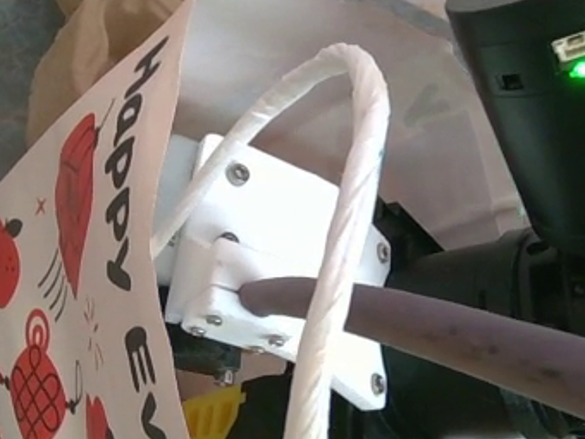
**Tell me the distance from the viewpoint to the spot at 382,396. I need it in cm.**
About 18.4 centimetres from the camera.

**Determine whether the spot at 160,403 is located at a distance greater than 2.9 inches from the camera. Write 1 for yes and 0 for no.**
1

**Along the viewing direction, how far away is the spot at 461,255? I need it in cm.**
About 18.9 centimetres from the camera.

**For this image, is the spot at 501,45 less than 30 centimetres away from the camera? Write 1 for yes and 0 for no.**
1

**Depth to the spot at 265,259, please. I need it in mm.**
161 millimetres.

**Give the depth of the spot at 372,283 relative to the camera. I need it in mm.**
Approximately 193 millimetres.

